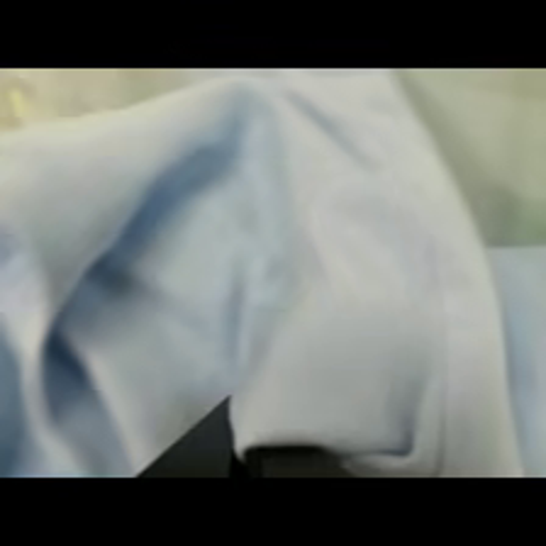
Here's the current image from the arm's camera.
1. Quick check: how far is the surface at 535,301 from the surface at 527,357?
approx. 1.8 cm
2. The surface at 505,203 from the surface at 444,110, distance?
approx. 3.5 cm
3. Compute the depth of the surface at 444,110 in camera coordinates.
approx. 17.8 cm
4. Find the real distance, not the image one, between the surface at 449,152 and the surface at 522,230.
approx. 3.4 cm
